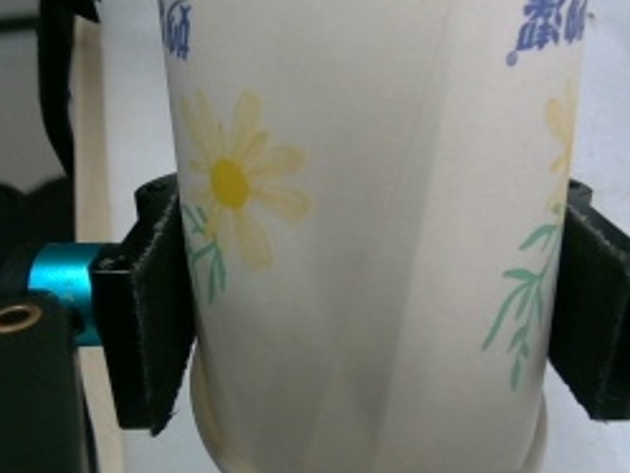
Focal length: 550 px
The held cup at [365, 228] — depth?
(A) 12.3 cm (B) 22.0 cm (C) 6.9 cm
(C) 6.9 cm

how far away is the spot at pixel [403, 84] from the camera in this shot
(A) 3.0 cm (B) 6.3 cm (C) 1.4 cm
(B) 6.3 cm

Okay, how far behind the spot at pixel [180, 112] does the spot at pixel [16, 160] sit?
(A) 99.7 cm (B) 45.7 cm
(A) 99.7 cm

